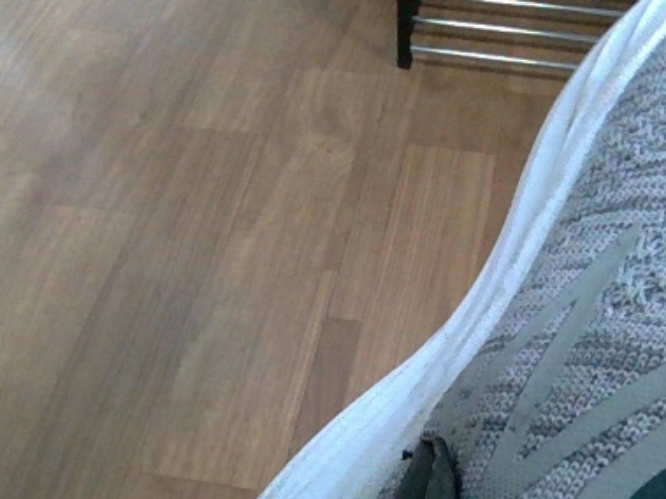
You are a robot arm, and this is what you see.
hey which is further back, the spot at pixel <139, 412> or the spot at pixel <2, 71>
the spot at pixel <2, 71>
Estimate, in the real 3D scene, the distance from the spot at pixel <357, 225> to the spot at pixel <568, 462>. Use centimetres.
69.0 centimeters
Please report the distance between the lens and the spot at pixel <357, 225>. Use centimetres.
75.8 centimeters
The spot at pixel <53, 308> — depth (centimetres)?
72.8 centimeters
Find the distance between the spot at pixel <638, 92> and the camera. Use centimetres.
14.0 centimeters
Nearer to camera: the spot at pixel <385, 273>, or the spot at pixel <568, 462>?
the spot at pixel <568, 462>
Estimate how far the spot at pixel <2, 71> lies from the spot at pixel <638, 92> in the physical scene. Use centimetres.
98.3 centimeters
